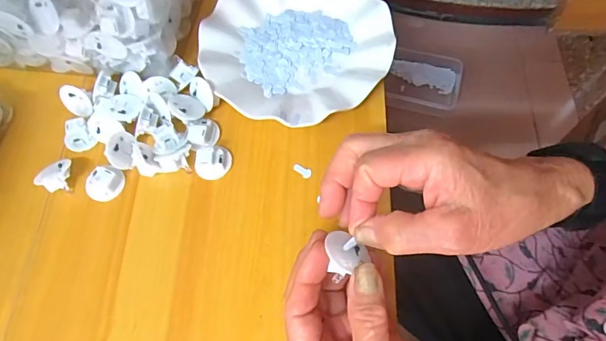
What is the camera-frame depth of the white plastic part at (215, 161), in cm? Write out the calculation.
Edges: (194, 163), (232, 163)
Actual size parallel to the image plane ≈ 3.3 cm
Size in pixels = 232 - 194 = 38 px
Focal length ≈ 420 px
Depth = focal length · actual size / size in pixels = 420 · 3.3 / 38 = 36.5 cm
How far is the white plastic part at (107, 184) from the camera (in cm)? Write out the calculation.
Edges: (85, 183), (125, 183)
Actual size parallel to the image plane ≈ 3.5 cm
Size in pixels = 125 - 85 = 40 px
Depth = focal length · actual size / size in pixels = 420 · 3.5 / 40 = 36.8 cm
